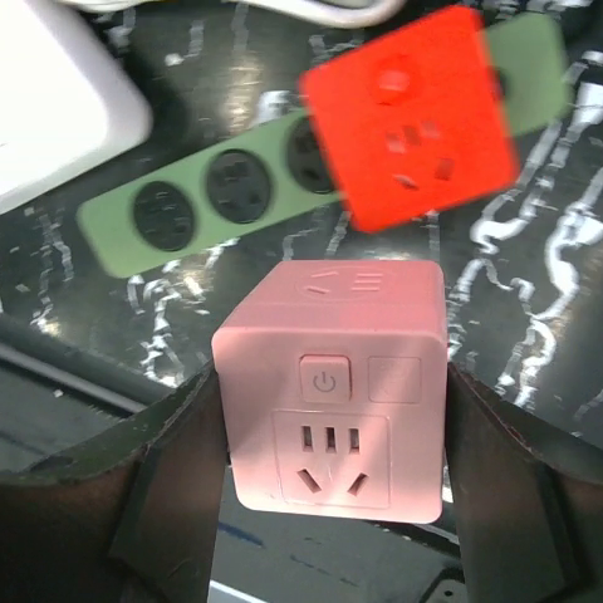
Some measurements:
I'm curious how wide the red cube adapter at (412, 131) is. In cm, please. Reply in plain English. -> I'd put it at 5.8 cm.
How far back from the lens is the red cube adapter at (412, 131) in cm? Reply in plain English. -> The depth is 16.6 cm.
